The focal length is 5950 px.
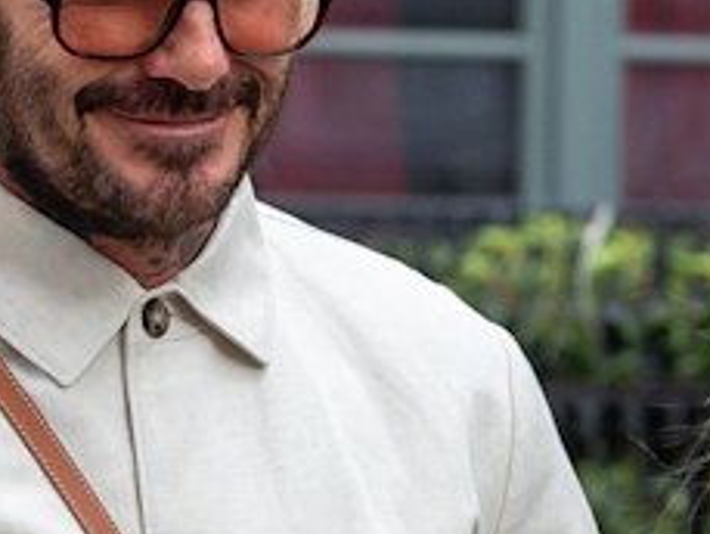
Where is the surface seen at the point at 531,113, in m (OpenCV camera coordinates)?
(0.42, -0.36, 14.02)

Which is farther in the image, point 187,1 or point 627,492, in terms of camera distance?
point 627,492

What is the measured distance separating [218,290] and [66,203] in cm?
19

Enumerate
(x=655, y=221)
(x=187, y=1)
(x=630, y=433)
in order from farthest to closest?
(x=655, y=221) > (x=630, y=433) > (x=187, y=1)

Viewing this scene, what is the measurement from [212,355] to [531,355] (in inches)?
221

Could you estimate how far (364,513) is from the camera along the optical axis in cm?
437

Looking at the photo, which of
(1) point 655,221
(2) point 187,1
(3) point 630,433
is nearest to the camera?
(2) point 187,1

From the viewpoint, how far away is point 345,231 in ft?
41.4

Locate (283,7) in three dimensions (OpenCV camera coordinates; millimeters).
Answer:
(-50, -181, 4173)

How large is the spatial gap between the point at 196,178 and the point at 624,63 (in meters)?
9.94

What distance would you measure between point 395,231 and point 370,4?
4.52 ft

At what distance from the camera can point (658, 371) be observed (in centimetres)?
1004

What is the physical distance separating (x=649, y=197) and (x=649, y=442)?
172 inches

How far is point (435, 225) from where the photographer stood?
12584mm

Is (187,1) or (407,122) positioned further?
(407,122)

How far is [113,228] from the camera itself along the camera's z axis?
4.28 meters

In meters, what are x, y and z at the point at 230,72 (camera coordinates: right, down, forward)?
(-0.09, -0.13, 4.15)

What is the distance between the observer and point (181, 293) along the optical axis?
4428 millimetres

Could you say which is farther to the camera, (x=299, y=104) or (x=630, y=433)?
(x=299, y=104)

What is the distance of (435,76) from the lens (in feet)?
46.0

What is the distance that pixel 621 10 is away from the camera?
14029mm

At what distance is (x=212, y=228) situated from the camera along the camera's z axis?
4.48 metres

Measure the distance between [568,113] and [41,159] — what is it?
976 cm
